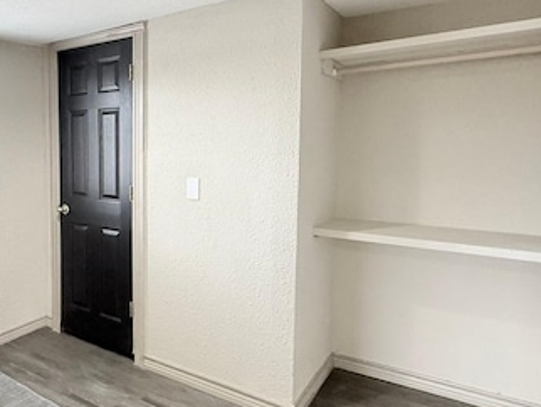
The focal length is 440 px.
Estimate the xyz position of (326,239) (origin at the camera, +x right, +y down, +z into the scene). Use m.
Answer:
(0.29, 0.20, 2.74)

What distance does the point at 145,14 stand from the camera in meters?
2.39

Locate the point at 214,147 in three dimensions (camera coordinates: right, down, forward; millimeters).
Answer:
(-329, -317, 2417)

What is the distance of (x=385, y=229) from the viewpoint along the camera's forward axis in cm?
259

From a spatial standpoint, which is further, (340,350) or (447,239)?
(340,350)

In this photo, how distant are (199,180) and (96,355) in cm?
147

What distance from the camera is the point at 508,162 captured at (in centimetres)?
258

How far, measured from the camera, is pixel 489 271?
2.69 metres

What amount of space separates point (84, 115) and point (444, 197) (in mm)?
2282

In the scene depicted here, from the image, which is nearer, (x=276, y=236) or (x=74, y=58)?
(x=276, y=236)

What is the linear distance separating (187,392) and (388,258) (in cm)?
142

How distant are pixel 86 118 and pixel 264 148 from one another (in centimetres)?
139

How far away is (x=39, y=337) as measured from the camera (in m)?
3.04

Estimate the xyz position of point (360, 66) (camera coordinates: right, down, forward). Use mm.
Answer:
(477, -795, 2669)

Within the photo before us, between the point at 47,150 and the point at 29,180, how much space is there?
0.27 m

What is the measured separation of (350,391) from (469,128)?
5.24 feet

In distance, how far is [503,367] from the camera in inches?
107

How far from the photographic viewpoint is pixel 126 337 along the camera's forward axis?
113 inches

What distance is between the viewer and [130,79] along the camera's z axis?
103 inches

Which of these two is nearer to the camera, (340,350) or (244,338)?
(244,338)

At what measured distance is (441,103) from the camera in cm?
266
